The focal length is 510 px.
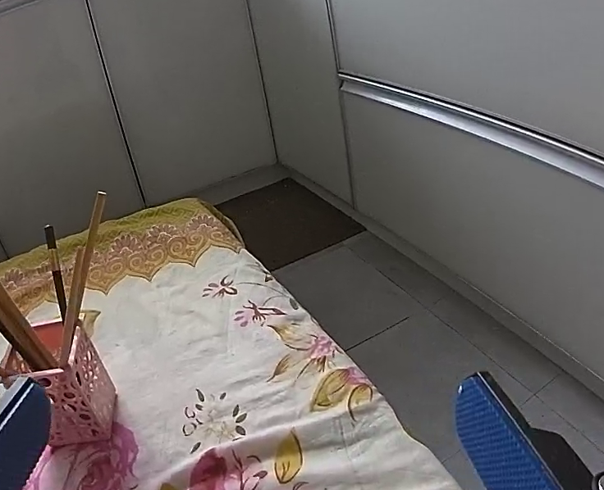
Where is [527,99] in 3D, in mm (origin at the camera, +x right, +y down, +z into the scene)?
(308, -194, 619)

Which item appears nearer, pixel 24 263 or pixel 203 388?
pixel 203 388

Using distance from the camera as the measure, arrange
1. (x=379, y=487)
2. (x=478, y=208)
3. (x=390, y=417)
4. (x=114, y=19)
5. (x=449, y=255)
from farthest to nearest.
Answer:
(x=114, y=19), (x=449, y=255), (x=478, y=208), (x=390, y=417), (x=379, y=487)

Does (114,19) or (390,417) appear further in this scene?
(114,19)

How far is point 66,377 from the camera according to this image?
0.382m

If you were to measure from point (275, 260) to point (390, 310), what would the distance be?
13.29 inches

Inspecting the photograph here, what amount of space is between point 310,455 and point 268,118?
115.6 cm

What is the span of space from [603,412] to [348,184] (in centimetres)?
74.9

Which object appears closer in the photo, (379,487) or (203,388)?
(379,487)

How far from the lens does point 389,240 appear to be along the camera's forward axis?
1.174m

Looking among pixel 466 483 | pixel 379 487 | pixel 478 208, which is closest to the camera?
pixel 379 487

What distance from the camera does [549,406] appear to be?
74.1 centimetres

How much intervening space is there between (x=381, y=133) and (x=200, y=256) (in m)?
0.478

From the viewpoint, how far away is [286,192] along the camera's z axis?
150.7cm

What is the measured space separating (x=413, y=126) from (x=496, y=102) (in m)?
0.215

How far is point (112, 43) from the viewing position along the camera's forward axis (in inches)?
43.43

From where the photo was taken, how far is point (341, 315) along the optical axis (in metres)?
1.023

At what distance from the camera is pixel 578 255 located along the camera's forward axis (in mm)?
639

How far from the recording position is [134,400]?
47.3 centimetres

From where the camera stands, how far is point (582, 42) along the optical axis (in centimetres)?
50.0

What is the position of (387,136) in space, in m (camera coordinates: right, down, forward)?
(0.168, -0.209, 0.958)

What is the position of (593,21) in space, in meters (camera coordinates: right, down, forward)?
(0.343, -0.254, 0.473)

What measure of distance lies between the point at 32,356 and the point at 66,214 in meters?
0.913
